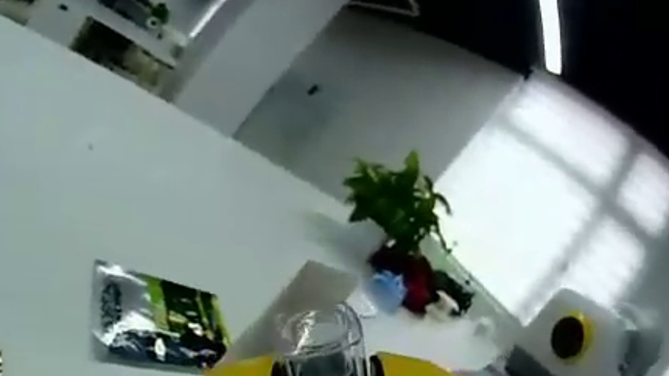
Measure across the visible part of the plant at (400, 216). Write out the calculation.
True size ≈ 26.5 cm
Endpoints: (393, 172), (407, 253)
Apparent size = √((407 - 393)² + (253 - 172)²) = 82 px
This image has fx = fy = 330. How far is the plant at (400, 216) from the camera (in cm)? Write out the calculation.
Depth = focal length × true size / apparent size = 330 × 26.5 / 82 = 106.6 cm
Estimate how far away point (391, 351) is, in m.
0.616
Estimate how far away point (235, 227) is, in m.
0.603
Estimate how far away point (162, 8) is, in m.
4.156
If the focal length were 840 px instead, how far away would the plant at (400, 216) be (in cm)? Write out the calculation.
Depth = focal length × true size / apparent size = 840 × 26.5 / 82 = 271.5 cm
